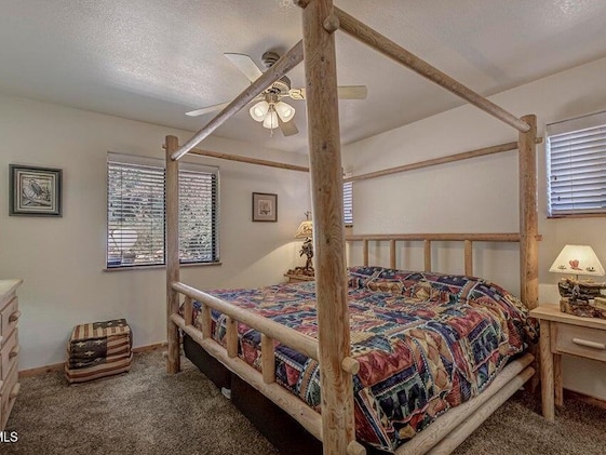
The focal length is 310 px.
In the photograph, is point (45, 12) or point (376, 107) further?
point (376, 107)

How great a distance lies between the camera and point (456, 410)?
1.55m

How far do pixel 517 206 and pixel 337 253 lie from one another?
2.26m

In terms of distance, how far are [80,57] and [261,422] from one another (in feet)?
8.44

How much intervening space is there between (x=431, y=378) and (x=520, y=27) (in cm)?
205

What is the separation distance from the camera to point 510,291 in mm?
2659

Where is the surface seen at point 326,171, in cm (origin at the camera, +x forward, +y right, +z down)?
(108, 8, -20)

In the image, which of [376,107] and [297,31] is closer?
[297,31]

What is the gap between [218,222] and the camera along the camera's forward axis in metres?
3.72

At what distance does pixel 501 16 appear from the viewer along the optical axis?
5.82 ft

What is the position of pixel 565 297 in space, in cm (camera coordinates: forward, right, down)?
(210, 172, 46)

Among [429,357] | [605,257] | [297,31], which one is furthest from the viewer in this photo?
[605,257]

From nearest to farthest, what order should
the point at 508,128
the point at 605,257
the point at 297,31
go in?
1. the point at 297,31
2. the point at 605,257
3. the point at 508,128

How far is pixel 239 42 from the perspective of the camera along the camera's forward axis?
191cm

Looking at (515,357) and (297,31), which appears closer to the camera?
(297,31)

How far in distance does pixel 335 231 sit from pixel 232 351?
1138mm

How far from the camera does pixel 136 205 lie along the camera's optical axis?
3.16m

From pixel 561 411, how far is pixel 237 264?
10.5 feet

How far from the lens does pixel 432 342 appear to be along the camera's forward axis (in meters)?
1.61

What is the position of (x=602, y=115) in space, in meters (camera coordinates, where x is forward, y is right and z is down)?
(2.22, 2.06, -0.78)

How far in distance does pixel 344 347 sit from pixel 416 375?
0.55 m

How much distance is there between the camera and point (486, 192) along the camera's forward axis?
9.23ft

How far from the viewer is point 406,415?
1.31 meters
